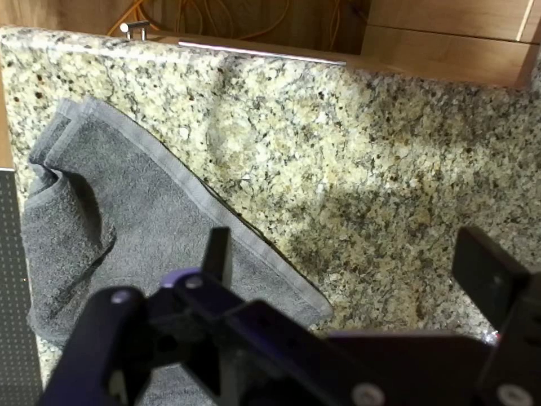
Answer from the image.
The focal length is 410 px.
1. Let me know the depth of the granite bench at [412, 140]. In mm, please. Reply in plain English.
The depth is 474 millimetres.
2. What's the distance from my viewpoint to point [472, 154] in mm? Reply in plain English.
It's 489 millimetres away.
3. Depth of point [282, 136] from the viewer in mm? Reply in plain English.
About 454 millimetres from the camera.
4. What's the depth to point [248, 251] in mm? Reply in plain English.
It's roughly 484 millimetres from the lens.
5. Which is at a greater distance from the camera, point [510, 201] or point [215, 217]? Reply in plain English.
I'd go with point [510, 201].
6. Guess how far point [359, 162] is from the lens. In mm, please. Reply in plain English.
Maybe 477 millimetres.
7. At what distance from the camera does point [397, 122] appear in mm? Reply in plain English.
Its depth is about 463 millimetres.
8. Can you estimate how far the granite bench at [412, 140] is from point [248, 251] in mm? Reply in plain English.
Around 227 millimetres, point to point.
